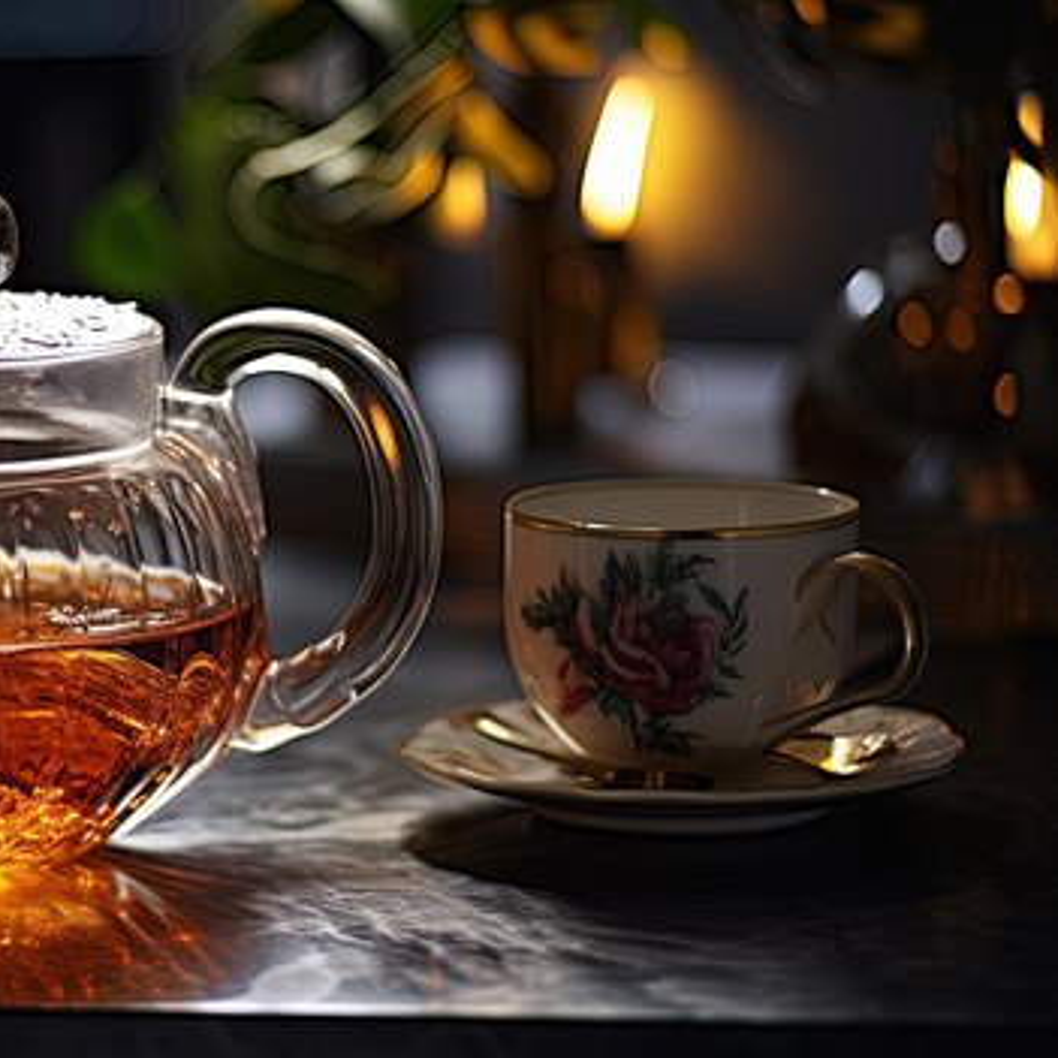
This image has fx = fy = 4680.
Between point (x=1047, y=221) and the teacup saucer located at (x=679, y=809), which is at greater depth?
Point (x=1047, y=221).
Estimate how far the teapot handle located at (x=390, y=492) lies from the teacup saucer located at (x=679, y=809) in the physical scene.
10.0 cm.
distance camera the teapot handle located at (x=390, y=492)
109.3 cm.
checking depth order, point (x=224, y=568) or point (x=999, y=396) nearer the camera?
Point (x=224, y=568).
Depth reading at the white teacup located at (x=691, y=616)?
107.5 cm.
Tell me how far into the scene point (x=664, y=791) sits, measured from the camera.
107.5 cm.
Distance from the white teacup located at (x=691, y=616) to point (x=999, y=396)?
32.5 cm.
